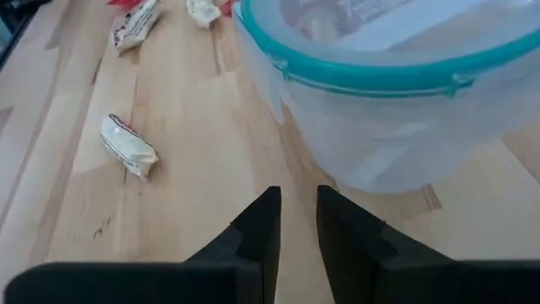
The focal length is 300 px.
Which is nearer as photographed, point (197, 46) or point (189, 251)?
point (189, 251)

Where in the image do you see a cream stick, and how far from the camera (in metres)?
[128,145], 0.195 metres

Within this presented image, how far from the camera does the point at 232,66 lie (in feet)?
0.784

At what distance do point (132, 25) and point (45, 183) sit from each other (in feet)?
0.560

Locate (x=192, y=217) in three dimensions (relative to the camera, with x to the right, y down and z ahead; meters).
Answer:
(-0.044, 0.037, 0.169)

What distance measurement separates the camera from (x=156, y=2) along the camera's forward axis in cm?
30.7

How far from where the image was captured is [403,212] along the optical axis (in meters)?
0.141

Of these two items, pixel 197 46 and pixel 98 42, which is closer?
pixel 197 46

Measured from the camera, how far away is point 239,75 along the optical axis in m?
0.230

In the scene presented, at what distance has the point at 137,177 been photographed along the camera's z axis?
0.197m

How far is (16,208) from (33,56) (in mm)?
224

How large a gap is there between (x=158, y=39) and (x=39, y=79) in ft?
0.444

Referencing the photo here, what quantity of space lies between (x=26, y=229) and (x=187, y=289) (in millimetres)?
222

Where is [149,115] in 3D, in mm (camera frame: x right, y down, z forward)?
(-93, -28, 231)

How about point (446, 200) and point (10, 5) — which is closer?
point (446, 200)

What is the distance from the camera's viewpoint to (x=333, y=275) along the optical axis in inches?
3.36

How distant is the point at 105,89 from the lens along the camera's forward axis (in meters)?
0.266

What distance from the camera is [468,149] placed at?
14.4 centimetres
